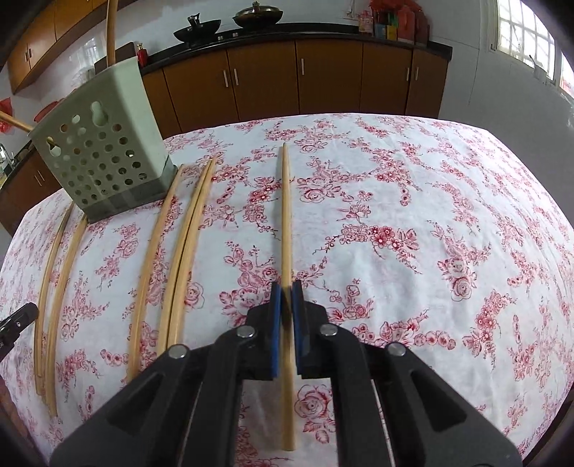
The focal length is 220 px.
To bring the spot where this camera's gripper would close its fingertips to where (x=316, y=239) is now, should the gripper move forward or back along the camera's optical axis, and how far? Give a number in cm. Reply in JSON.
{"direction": "forward", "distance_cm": 2.5}

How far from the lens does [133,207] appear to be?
19.5 centimetres

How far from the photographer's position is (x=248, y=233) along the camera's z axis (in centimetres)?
16.2

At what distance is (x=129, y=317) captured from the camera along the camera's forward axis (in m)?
0.12

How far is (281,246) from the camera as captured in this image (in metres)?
0.15

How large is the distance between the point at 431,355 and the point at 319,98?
55.60 inches

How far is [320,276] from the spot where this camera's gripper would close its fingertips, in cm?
2.4

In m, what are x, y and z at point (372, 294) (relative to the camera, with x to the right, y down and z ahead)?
(0.053, 0.037, 0.125)

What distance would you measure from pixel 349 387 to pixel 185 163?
26.2 centimetres

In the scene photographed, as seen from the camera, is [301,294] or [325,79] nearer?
[301,294]

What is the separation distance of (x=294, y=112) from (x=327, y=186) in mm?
1264

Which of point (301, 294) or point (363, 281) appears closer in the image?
point (301, 294)

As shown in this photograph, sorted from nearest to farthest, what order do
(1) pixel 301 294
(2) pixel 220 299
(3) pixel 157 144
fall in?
1. (1) pixel 301 294
2. (2) pixel 220 299
3. (3) pixel 157 144

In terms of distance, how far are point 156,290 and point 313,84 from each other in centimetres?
136.0

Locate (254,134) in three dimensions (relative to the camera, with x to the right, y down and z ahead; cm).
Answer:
(-4.1, -12.8, 26.2)

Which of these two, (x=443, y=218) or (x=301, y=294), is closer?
(x=301, y=294)

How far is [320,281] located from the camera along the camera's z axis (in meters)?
0.13

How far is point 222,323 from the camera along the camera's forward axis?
120 mm

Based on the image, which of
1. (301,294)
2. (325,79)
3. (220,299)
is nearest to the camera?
(301,294)

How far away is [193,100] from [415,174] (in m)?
1.30

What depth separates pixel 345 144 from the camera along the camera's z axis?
0.778ft

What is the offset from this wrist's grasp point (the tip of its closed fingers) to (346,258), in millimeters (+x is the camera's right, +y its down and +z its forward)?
(39, -20, 14)

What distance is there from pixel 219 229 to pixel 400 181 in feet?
0.56

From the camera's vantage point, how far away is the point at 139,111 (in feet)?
0.46

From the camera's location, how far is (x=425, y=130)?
273mm

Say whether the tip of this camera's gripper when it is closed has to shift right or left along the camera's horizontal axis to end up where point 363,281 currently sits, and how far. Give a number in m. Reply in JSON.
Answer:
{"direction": "right", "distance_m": 0.047}

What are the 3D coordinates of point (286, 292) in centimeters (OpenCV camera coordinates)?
(0.0, 3.3, 12.4)
